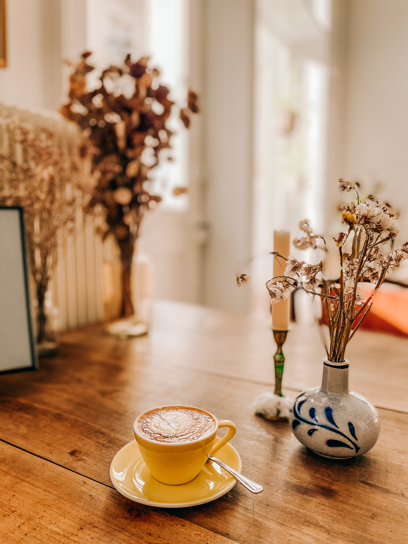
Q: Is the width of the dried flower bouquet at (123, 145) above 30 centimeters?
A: No.
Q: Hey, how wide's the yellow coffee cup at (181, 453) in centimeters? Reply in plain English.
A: It's about 9.9 centimeters across.
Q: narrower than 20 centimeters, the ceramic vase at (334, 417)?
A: Yes.
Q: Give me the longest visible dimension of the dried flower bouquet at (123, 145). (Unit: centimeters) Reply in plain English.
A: Estimated 49.7 centimeters.
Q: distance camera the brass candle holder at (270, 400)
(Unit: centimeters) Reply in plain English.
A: Somewhere near 83.3 centimeters.
